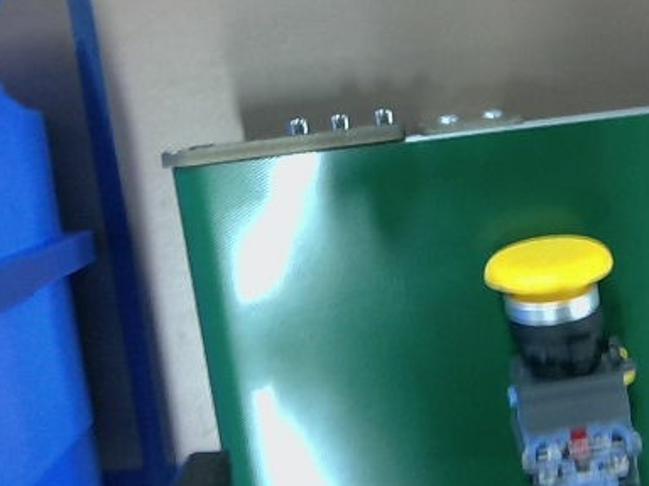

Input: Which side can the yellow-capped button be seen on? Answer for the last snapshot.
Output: right
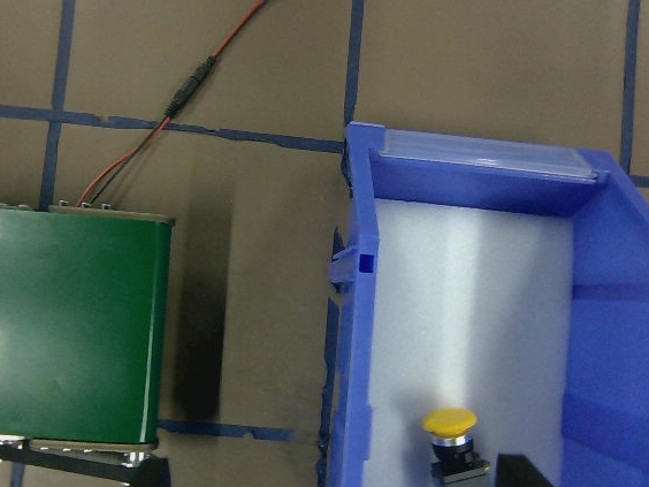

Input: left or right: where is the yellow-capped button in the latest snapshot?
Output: right
